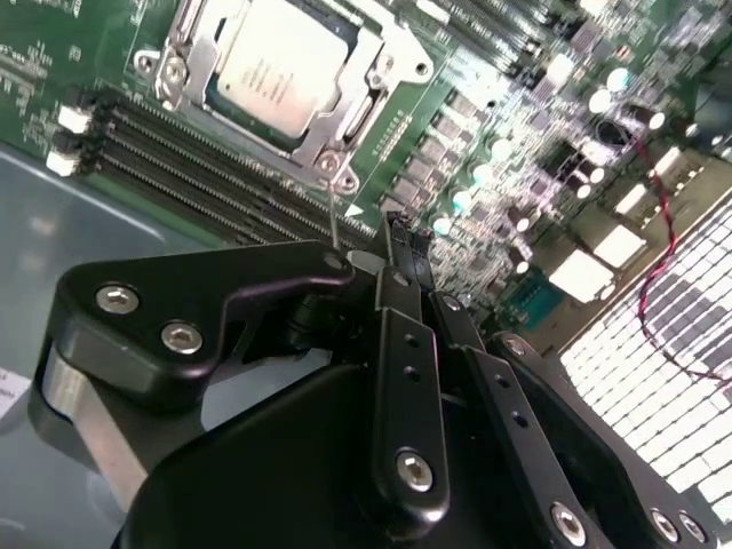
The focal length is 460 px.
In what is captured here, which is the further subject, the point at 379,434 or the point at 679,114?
the point at 679,114

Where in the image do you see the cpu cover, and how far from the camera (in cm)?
(372, 71), 17.5 cm

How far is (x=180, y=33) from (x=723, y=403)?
0.732ft

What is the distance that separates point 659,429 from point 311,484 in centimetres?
13.7

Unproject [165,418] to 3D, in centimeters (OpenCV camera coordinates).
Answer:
(-3.1, 2.3, 7.0)

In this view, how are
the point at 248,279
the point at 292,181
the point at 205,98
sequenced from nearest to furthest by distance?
the point at 248,279, the point at 205,98, the point at 292,181

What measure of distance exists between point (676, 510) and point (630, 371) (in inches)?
3.70

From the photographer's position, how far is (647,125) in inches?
7.02

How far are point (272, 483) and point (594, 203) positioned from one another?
191mm

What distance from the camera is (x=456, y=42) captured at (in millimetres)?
173

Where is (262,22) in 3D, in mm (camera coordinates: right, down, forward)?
(-37, -91, 164)

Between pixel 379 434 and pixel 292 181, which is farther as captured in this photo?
pixel 292 181

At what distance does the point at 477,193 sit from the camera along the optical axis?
0.203 metres

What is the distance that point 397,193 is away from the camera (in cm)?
19.8

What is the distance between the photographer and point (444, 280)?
22.7 cm

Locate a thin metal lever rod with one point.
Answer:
(333, 206)

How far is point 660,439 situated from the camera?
5.77 inches

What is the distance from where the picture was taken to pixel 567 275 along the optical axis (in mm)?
191

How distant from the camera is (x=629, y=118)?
0.610 ft
